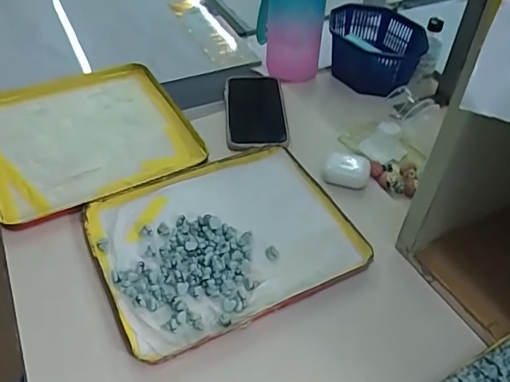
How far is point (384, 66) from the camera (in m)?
0.719
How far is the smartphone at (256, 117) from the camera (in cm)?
65.1
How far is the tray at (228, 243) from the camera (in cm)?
50.3
